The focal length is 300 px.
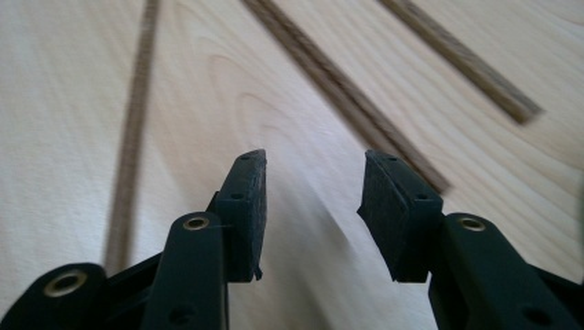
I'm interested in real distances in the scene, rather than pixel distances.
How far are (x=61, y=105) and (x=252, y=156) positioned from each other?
10.5cm

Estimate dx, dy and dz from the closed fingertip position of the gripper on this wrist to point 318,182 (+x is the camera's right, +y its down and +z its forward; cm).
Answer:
(0.3, -0.1, 1.7)

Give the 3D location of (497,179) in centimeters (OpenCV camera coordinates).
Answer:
(9.7, 0.6, 13.8)

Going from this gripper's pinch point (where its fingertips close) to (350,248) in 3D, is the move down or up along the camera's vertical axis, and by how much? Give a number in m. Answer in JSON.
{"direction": "down", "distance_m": 0.025}

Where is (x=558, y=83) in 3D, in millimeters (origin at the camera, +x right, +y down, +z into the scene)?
(153, -47, 170)

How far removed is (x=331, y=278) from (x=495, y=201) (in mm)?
83

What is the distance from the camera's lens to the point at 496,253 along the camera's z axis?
6.0 centimetres

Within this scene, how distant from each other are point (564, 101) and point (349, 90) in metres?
0.12

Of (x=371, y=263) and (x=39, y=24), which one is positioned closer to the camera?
(x=371, y=263)

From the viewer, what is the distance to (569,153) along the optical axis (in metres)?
0.15

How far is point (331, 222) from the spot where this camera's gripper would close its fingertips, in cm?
2.0

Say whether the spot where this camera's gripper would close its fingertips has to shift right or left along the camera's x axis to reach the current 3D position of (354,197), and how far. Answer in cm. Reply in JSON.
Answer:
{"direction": "right", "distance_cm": 1.8}

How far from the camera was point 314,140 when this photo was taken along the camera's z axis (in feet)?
0.46

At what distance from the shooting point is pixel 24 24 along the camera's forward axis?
0.16 meters

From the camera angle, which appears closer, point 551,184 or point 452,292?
point 452,292

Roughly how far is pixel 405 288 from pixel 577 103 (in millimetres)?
149

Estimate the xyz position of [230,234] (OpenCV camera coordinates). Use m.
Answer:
(-0.015, 0.017, 0.073)

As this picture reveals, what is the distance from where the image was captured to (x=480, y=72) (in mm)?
160

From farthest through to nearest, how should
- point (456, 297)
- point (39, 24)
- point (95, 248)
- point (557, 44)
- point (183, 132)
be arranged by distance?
point (557, 44) → point (39, 24) → point (183, 132) → point (95, 248) → point (456, 297)

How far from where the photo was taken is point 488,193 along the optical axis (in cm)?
13.4

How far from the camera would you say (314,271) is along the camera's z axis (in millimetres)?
114

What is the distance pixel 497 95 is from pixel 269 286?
0.493 ft

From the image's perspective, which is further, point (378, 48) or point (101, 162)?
point (378, 48)

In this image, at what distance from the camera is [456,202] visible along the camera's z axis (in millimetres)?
131

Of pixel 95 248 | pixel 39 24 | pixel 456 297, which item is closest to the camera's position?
pixel 456 297

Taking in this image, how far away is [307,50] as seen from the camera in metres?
0.16

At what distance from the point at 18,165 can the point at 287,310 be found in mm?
124
